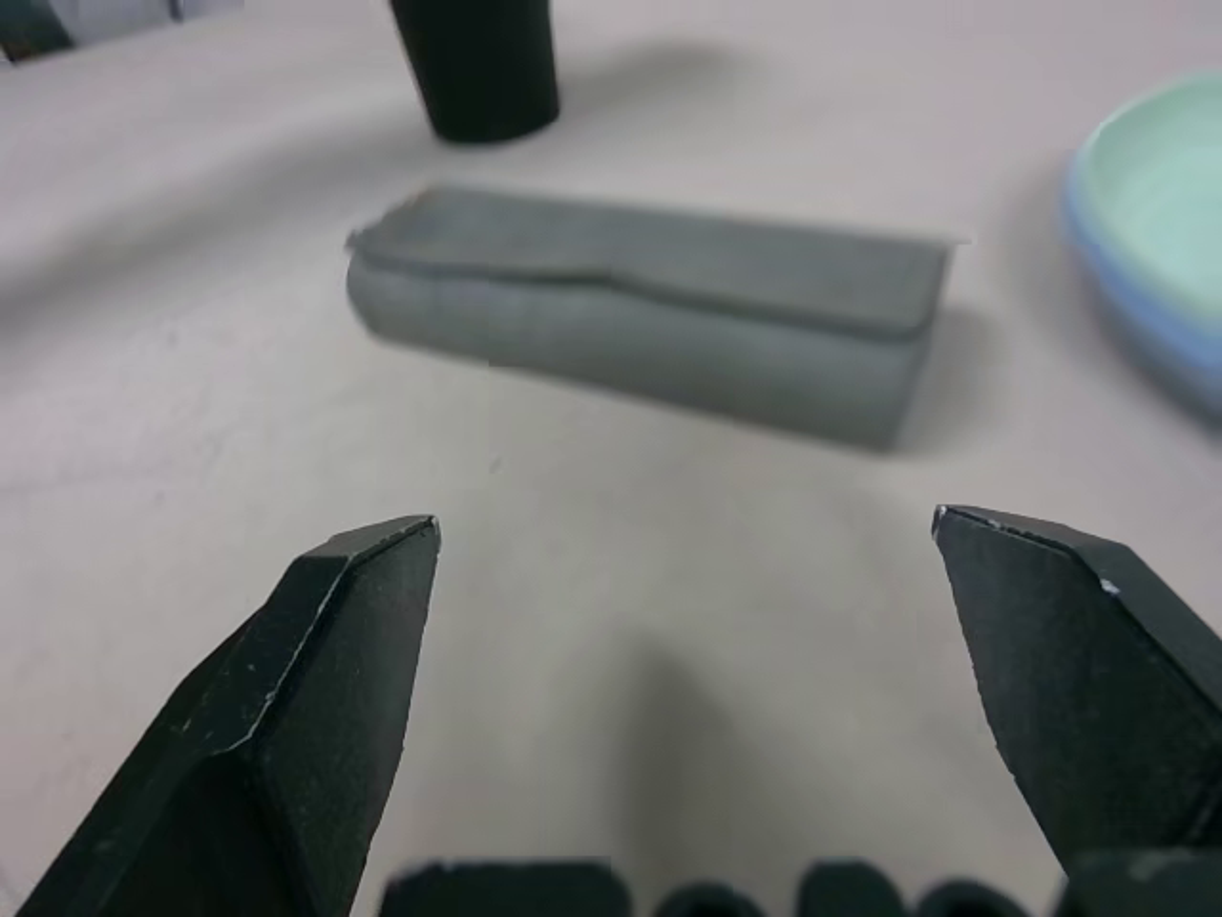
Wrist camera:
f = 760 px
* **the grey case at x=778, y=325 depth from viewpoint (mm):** 159
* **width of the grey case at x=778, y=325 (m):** 0.045
